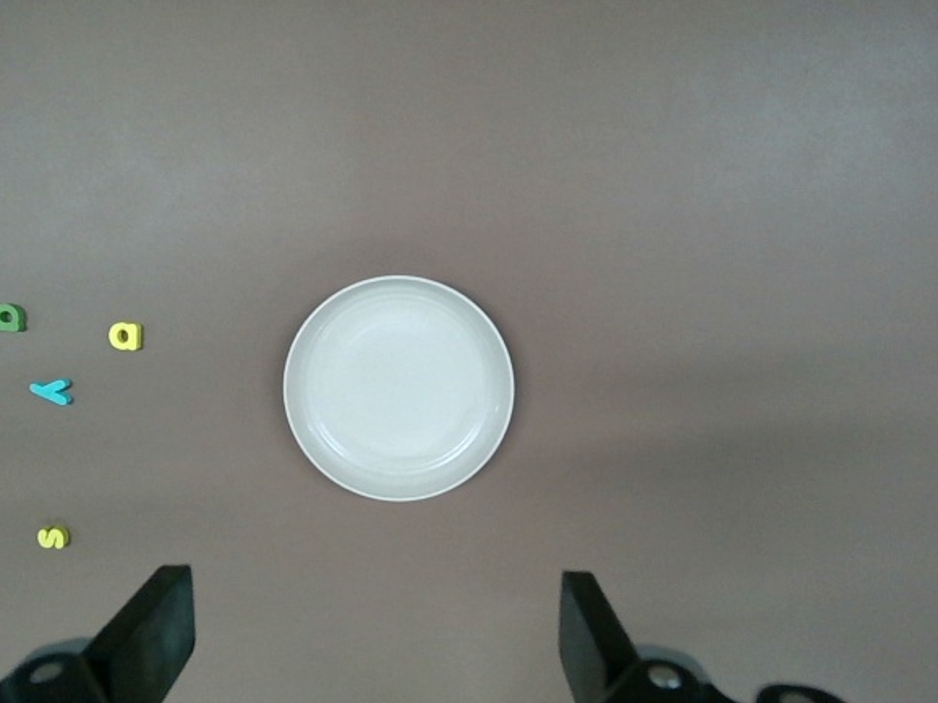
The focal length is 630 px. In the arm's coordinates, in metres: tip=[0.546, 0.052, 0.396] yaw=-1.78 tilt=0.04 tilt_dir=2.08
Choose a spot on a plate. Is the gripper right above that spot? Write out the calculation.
Plate: pixel (399, 370)
Going straight down, the gripper lands at: (419, 360)
Error right in the image ≈ -0.019 m
Error up in the image ≈ -0.009 m
Image right, in the arm's axes = (cos(yaw), sin(yaw)) = (cos(-1.78), sin(-1.78)) = (-0.208, -0.978)
Image up, in the arm's axes = (-sin(yaw), cos(yaw)) = (0.978, -0.208)
Move = error right × image right + error up × image up = -0.019 × (-0.208, -0.978) + (-0.009) × (0.978, -0.208) = (-0.005, 0.020) m
New position = tip + move = (0.546, 0.052) + (-0.005, 0.020) = (0.541, 0.072) m
Length of the move = √((-0.005)² + 0.020²) = 0.021 m
Lined up (within 0.02 m)? 0.021 ≥ 0.02, so no
